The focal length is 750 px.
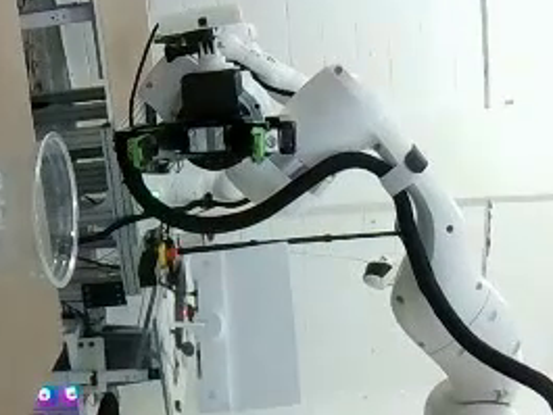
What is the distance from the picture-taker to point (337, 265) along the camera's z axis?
3989 millimetres

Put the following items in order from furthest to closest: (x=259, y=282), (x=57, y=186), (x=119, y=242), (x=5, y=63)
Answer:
(x=259, y=282) → (x=119, y=242) → (x=5, y=63) → (x=57, y=186)

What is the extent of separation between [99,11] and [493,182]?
2.610 m

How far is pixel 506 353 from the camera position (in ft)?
2.572

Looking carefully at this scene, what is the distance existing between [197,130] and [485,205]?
3669mm

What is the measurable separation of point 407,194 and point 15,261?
50.3 centimetres

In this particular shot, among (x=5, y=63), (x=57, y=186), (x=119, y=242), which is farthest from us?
(x=119, y=242)

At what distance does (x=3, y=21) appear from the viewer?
789mm

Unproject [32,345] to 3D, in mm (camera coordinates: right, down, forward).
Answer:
(-283, 157, 831)

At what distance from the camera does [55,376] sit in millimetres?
2690

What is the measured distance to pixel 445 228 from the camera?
2.657 ft

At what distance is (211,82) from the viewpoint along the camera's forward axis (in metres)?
0.668

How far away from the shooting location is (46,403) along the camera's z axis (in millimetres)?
2832

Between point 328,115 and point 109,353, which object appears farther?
point 109,353

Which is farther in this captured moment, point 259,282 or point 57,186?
point 259,282

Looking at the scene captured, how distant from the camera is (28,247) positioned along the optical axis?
1.303 ft

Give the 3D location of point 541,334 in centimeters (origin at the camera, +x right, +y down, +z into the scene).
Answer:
(162.1, 71.4, 434.9)

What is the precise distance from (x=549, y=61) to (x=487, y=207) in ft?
2.881

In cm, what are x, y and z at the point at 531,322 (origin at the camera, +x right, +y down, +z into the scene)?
(153.6, 63.6, 431.9)

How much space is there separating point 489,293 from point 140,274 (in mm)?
1859

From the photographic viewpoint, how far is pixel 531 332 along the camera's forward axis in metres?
4.340

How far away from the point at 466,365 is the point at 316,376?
11.258ft
